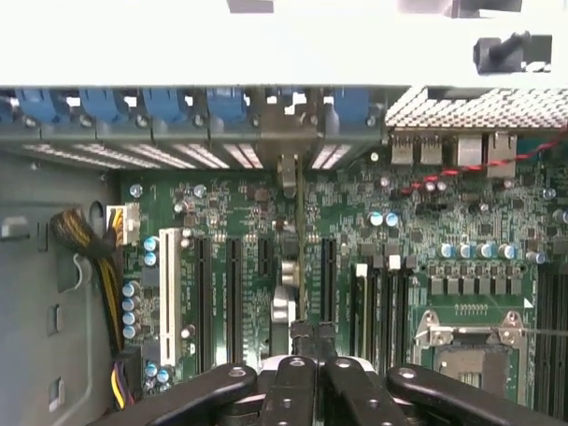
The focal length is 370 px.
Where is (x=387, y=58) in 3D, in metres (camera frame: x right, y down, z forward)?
(0.025, -0.038, 0.090)

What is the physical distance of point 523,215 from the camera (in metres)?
0.24

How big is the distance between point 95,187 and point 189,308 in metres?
0.10

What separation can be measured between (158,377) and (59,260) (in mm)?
101

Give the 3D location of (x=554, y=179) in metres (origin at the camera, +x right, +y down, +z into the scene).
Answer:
(0.179, -0.022, 0.239)

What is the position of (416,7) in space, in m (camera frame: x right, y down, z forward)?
(0.091, -0.140, 0.252)

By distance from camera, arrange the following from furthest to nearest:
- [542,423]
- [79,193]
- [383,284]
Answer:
[383,284], [79,193], [542,423]

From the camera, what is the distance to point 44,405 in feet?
0.58

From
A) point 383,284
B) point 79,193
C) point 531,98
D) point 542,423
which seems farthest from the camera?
point 383,284

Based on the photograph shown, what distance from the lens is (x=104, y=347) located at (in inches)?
9.11

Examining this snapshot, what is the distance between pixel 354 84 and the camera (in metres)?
0.09

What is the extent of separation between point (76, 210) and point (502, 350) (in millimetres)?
269

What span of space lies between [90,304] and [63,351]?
31 millimetres

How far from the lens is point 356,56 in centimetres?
9.0

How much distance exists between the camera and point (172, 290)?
9.01 inches

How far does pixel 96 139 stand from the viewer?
0.14 meters

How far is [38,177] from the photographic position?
0.17 metres

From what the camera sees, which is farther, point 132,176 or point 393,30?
point 132,176

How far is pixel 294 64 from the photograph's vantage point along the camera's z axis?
9.0 cm

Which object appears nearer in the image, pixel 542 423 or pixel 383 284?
pixel 542 423

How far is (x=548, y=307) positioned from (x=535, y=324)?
14 mm

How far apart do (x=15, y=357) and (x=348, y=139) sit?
0.17 meters

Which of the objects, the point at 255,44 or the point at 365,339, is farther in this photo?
the point at 365,339
